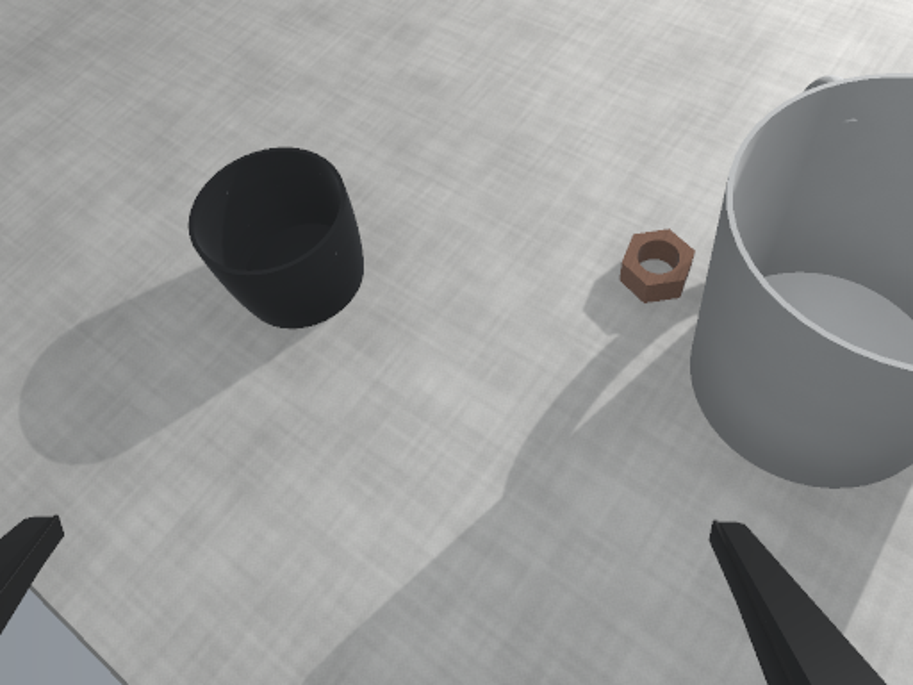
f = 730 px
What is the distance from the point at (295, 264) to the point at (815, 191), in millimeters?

~188 mm

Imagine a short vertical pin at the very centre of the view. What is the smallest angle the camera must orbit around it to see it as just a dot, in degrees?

~30°

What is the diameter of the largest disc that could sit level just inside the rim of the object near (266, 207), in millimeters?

~60 mm

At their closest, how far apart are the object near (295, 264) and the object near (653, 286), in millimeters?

~109 mm

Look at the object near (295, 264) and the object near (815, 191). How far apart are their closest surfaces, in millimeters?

~136 mm

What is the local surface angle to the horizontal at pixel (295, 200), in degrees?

~84°

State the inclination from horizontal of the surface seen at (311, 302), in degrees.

~85°

